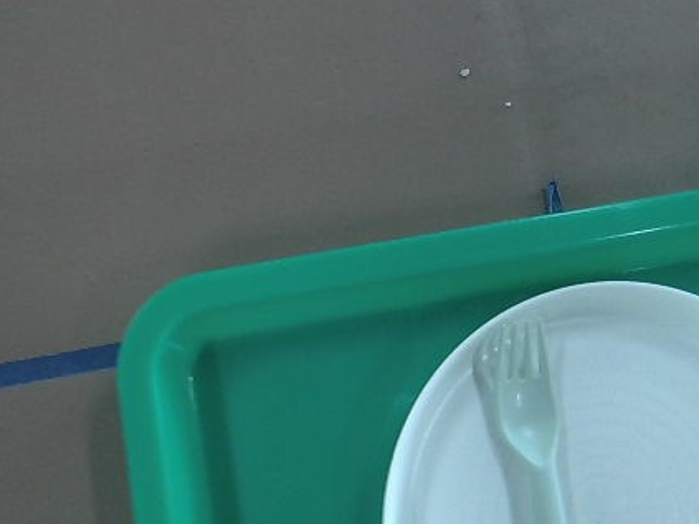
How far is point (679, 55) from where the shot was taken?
14.01 inches

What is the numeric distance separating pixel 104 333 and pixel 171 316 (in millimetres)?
45

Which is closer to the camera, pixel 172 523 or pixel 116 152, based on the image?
pixel 172 523

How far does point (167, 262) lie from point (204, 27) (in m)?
0.102

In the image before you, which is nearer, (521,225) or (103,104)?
(521,225)

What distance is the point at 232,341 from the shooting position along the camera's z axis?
0.309 meters

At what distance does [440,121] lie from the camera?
339mm

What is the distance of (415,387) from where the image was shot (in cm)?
31.7

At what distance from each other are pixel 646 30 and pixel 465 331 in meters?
0.158

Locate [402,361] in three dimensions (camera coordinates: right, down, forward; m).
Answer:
(0.022, 0.041, 0.318)

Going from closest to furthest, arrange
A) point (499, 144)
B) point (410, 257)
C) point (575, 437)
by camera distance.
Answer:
1. point (410, 257)
2. point (575, 437)
3. point (499, 144)

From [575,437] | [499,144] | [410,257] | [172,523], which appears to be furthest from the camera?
[499,144]

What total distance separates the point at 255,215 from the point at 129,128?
0.064m

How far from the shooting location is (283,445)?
1.006 feet

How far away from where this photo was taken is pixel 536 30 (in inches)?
13.76

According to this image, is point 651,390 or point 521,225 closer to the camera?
point 521,225

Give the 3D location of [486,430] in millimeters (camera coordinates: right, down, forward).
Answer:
(55, 68, 311)

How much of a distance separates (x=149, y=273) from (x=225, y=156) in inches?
2.33

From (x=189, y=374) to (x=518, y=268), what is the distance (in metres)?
0.137

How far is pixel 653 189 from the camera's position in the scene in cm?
34.5

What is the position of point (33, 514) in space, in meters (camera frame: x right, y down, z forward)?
(-0.126, 0.101, 0.293)

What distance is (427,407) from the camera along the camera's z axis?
29.7 centimetres

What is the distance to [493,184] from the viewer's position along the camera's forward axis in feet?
1.106
